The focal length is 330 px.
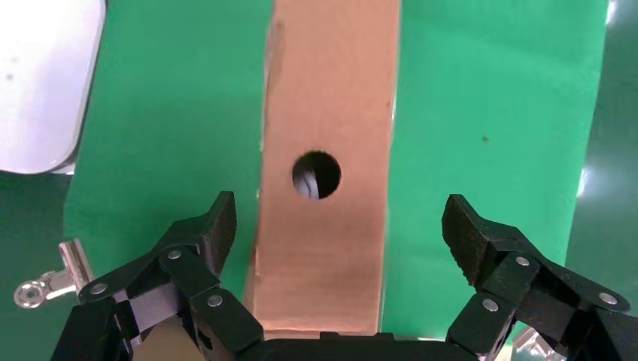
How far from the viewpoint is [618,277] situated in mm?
425

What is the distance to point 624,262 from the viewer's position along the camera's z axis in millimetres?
426

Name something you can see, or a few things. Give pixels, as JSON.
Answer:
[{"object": "box", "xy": [327, 98]}]

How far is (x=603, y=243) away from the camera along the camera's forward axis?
424 millimetres

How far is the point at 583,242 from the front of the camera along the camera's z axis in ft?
1.383
